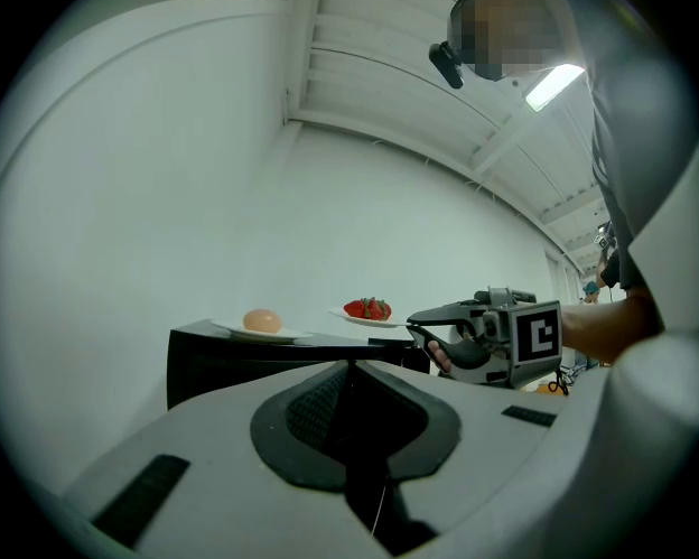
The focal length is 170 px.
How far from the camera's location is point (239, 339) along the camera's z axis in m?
0.166

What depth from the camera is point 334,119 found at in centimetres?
115.8

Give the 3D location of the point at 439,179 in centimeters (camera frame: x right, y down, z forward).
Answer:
(90.7, -100.5, 143.6)

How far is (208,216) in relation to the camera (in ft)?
1.968

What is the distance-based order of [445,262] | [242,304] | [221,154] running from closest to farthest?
[221,154], [242,304], [445,262]

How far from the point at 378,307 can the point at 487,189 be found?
236.1cm

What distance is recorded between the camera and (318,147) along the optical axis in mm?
1198

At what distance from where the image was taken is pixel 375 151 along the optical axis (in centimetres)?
132.3

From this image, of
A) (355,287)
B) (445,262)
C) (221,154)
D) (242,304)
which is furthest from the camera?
(445,262)

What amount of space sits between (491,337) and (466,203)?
189.8 cm

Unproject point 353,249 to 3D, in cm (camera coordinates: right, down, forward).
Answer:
(2.5, -19.5, 107.4)

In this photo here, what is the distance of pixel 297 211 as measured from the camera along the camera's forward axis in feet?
3.402

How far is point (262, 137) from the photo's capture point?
33.79 inches

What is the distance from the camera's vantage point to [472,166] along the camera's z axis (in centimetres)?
138.3

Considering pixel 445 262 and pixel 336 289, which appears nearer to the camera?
pixel 336 289

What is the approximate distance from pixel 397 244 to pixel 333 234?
452 millimetres

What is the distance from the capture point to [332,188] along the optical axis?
1.135 m

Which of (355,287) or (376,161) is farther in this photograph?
(376,161)

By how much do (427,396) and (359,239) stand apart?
1087 mm

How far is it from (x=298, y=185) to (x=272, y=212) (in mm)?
282

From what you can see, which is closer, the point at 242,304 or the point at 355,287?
the point at 242,304

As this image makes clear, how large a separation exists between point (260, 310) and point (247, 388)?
192 mm

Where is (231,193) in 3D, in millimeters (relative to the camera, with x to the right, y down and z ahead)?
(-621, -450, 727)
